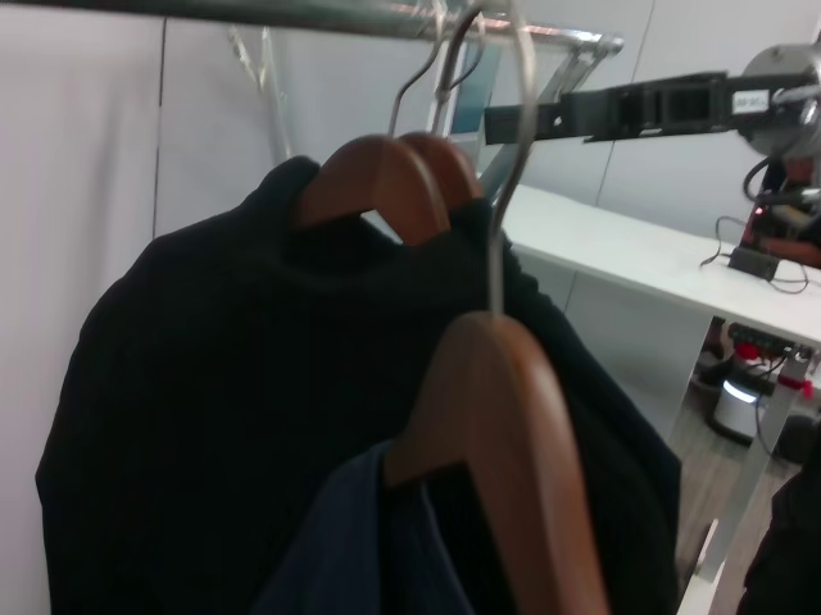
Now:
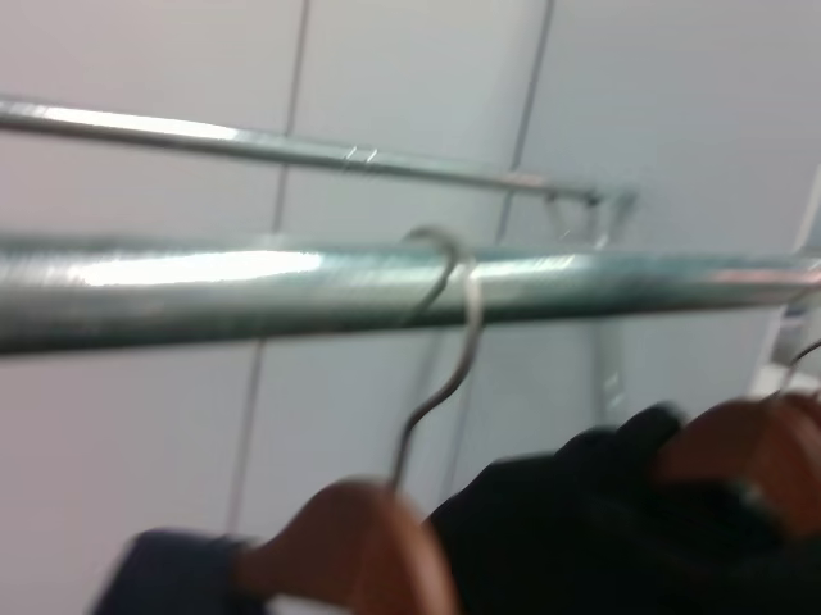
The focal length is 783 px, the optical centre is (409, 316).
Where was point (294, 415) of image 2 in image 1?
out of view
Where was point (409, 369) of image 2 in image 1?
[80, 180]
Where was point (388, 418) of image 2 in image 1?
[63, 235]
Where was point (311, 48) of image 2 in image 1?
out of view
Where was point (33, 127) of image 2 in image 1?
out of view
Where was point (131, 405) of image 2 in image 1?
out of view
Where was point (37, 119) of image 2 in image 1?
out of view
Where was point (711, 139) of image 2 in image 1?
out of view
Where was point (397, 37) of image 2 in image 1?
out of view
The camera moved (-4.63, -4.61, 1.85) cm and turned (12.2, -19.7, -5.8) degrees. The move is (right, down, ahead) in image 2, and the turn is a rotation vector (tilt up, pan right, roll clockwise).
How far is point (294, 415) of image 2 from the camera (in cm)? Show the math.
Match in image 1: out of view, so can't triangulate
Estimated depth ≈ 101.7 cm
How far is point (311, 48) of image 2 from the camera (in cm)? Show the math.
Match in image 1: out of view, so can't triangulate
Estimated depth ≈ 85.6 cm
